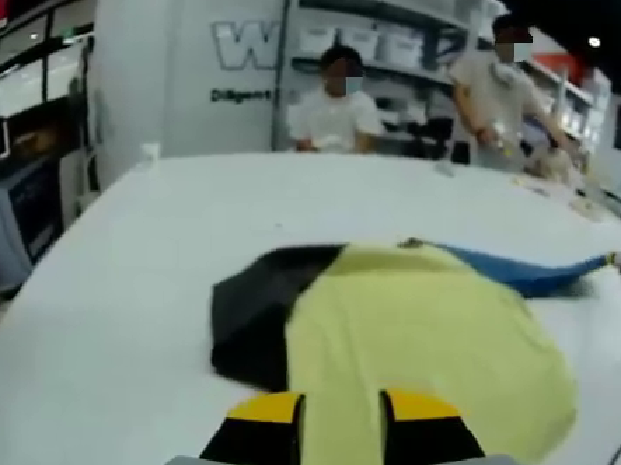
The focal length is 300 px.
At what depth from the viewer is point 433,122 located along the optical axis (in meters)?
2.664

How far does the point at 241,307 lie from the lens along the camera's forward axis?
0.324m

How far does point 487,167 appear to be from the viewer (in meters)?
1.356

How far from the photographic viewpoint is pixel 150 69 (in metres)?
1.922

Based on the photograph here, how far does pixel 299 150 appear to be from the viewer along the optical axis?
68.54 inches

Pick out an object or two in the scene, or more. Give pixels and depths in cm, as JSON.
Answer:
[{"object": "white table", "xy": [138, 315], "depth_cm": 32.5}]

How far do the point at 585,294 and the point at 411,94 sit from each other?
9.252ft

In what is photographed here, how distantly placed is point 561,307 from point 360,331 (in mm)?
378

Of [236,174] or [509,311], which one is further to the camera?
[236,174]

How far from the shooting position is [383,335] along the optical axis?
0.321 meters

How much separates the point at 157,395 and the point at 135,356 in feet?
0.204

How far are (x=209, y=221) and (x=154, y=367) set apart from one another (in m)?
0.342

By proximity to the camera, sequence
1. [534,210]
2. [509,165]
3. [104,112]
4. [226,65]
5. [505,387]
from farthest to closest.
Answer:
1. [226,65]
2. [104,112]
3. [509,165]
4. [534,210]
5. [505,387]

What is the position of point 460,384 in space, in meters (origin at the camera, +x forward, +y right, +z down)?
(0.255, 0.156, 0.158)

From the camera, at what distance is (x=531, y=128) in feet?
9.362

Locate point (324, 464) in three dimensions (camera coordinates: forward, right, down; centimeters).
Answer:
(18.7, 0.7, 18.5)

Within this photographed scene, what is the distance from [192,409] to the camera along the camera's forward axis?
22.5 centimetres
